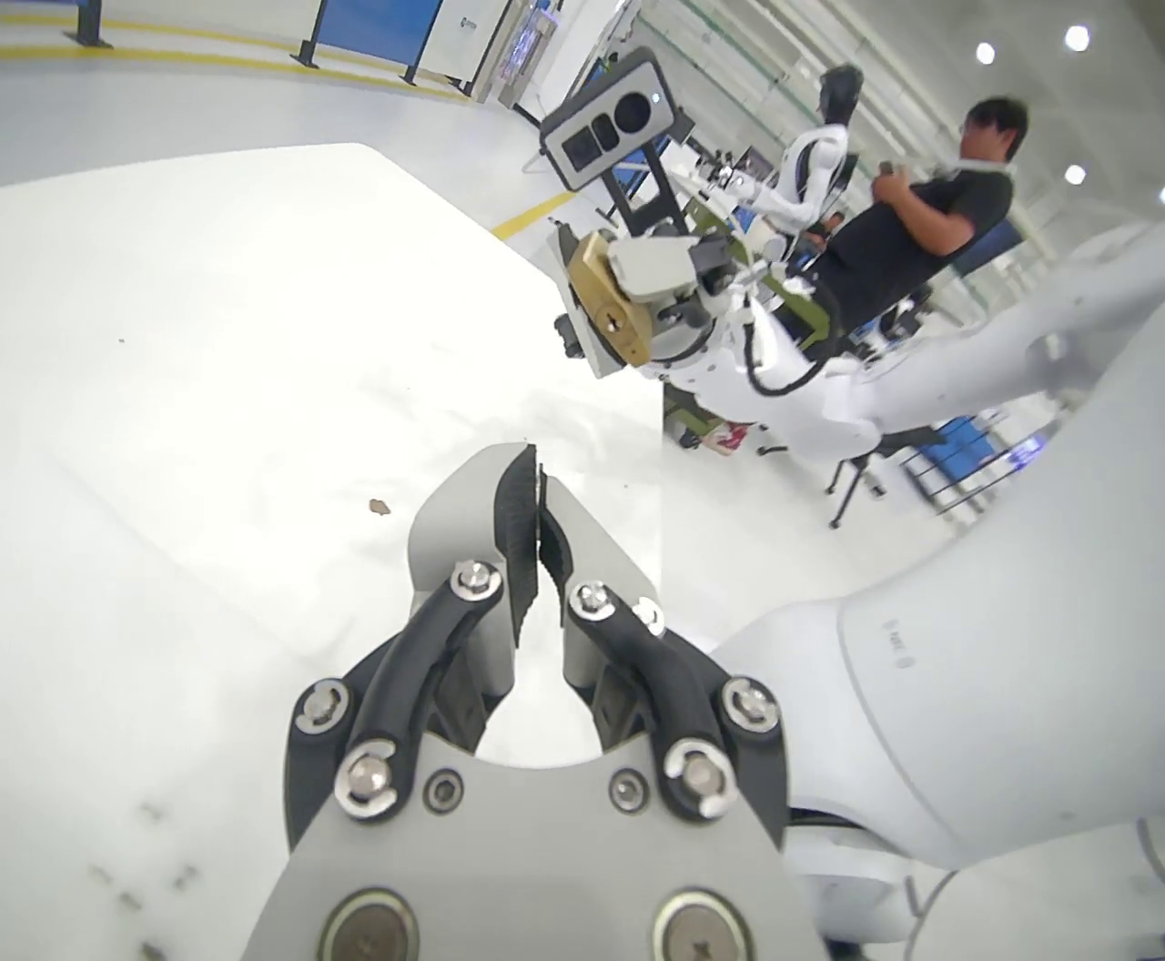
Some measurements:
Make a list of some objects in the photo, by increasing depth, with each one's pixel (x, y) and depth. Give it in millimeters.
- white humanoid robot: [810, 168]; 1950 mm
- blue partition panel: [396, 31]; 2984 mm

